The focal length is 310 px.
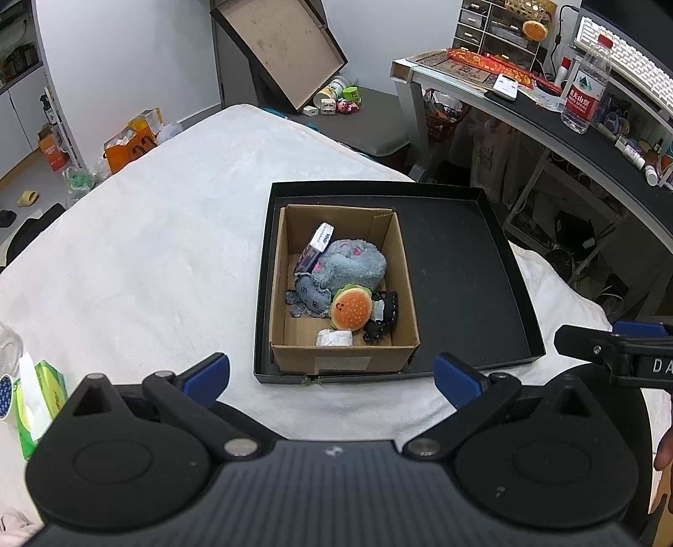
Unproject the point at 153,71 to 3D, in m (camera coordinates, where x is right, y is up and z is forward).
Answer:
(-0.898, 1.048, 1.112)

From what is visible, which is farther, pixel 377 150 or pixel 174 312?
pixel 377 150

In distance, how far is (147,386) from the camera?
0.258 feet

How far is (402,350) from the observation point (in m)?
0.303

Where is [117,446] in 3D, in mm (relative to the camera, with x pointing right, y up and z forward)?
(-47, -36, 49)

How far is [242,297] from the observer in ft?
1.421

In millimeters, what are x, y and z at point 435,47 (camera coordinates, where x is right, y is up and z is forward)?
(329, 742, 751)

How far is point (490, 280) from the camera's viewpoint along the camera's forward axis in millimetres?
471

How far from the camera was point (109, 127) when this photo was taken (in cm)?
110.6

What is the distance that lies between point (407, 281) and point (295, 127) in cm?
53.8

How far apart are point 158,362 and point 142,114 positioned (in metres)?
1.454

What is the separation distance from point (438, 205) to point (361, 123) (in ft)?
1.337

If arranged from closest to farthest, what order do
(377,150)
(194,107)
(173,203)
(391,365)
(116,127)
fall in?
1. (391,365)
2. (173,203)
3. (377,150)
4. (116,127)
5. (194,107)

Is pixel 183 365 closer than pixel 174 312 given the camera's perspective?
Yes

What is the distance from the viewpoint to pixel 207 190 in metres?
0.566

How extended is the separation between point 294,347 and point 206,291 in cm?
21.0

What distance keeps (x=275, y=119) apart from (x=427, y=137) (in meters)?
0.398

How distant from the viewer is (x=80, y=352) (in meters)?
0.359

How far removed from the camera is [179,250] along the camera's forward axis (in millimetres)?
478

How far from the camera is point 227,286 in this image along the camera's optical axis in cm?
44.3

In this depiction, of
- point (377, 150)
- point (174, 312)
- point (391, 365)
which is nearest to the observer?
point (391, 365)

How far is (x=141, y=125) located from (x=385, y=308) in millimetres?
1485
